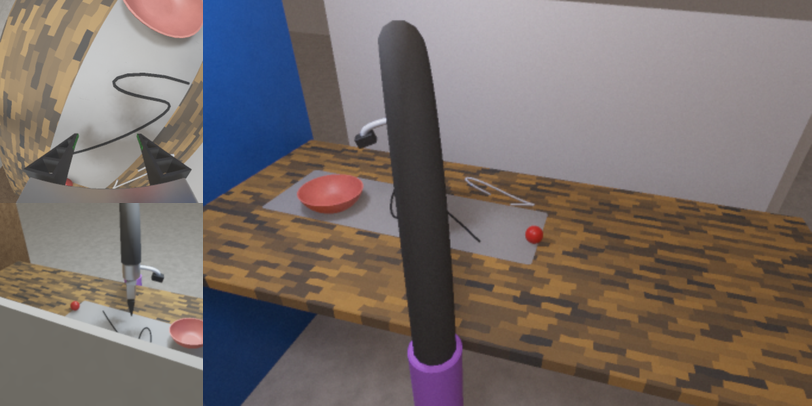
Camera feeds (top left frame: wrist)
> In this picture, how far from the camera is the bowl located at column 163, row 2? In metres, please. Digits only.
0.141
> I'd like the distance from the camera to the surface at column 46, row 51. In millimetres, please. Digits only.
194
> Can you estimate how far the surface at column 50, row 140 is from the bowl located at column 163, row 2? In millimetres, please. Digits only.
393
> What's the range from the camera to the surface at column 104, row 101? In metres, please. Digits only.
0.220
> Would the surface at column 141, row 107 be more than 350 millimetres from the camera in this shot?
no
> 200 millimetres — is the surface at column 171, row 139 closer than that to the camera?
no
